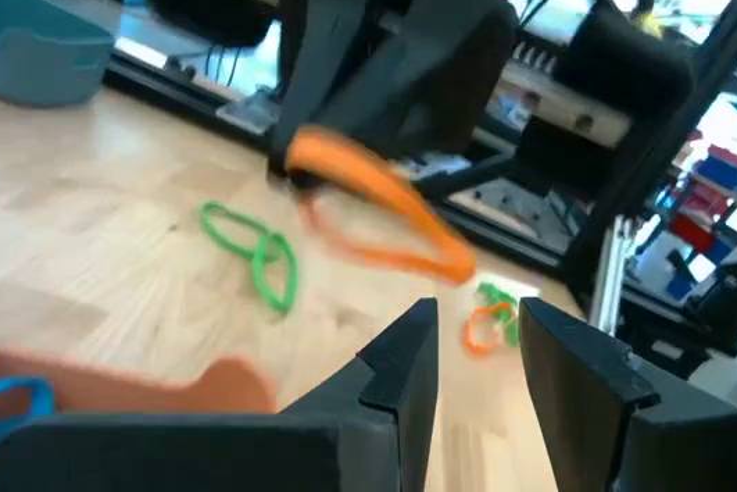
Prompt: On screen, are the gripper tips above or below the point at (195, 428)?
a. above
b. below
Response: a. above

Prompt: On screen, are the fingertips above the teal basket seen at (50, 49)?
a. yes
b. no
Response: b. no

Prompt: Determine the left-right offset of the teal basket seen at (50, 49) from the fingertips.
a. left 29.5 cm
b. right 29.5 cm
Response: a. left 29.5 cm

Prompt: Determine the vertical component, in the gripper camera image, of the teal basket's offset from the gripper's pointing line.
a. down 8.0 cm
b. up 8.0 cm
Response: b. up 8.0 cm

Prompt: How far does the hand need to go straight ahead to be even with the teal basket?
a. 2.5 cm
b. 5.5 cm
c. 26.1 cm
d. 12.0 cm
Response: c. 26.1 cm

